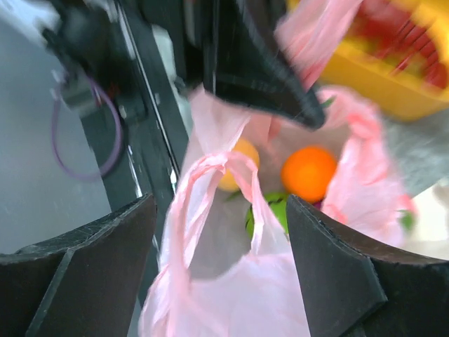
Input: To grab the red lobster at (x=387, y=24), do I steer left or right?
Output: Right
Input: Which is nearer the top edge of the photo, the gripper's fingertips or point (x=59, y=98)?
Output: Point (x=59, y=98)
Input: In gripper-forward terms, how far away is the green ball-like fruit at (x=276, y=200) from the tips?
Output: 11.2 cm
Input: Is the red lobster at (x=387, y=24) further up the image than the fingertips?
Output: Yes
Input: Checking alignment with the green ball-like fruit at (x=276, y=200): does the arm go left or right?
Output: Right
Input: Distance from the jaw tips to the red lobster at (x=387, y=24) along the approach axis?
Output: 29.4 cm
